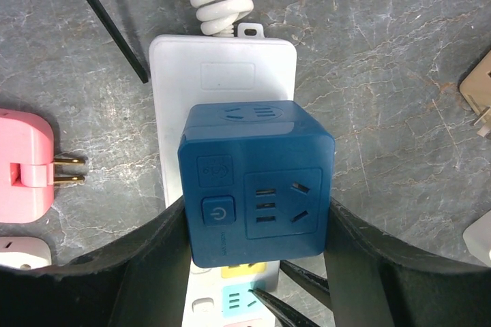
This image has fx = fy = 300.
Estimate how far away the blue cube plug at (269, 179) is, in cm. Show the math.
Actual size ~ 5.8 cm
Endpoints: (182, 188), (332, 173)
Size in the image = sqrt((332 - 182)**2 + (188 - 173)**2) = 151 px
Distance = focal length * actual size / size in the image = 300 * 5.8 / 151 = 11.5 cm
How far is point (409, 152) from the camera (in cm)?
25.1
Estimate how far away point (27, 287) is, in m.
0.04
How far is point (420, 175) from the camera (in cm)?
26.6
